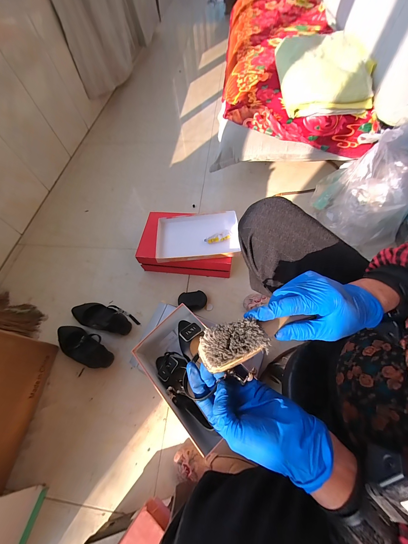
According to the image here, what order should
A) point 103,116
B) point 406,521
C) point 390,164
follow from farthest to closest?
point 103,116
point 390,164
point 406,521

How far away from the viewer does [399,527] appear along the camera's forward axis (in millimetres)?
186

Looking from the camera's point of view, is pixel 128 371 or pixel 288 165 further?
pixel 288 165

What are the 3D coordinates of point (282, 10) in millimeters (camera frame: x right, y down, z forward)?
(381, -1263, 1052)

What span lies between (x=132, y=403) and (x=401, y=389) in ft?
2.102

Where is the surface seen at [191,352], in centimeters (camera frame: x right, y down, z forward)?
(-3.3, 20.4, 55.5)

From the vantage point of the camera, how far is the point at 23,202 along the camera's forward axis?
3.258 feet

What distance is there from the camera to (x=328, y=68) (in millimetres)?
706

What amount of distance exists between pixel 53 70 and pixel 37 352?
132.8 centimetres

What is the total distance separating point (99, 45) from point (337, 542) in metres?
1.980

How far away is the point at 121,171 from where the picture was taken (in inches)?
45.44

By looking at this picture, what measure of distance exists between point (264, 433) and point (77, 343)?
27.20 inches

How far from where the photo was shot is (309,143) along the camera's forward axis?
2.502ft

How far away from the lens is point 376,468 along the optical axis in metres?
0.192

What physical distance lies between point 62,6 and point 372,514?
1865 millimetres

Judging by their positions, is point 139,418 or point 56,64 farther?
point 56,64

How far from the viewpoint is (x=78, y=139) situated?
1273mm

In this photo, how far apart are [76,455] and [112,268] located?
0.583 metres

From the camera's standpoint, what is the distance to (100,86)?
132.7cm

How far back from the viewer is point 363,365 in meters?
0.315

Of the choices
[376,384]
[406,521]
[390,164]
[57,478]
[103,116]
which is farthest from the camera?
[103,116]

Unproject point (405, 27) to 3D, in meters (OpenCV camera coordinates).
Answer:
(0.583, -0.707, 0.630)

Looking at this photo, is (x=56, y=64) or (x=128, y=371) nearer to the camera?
(x=128, y=371)
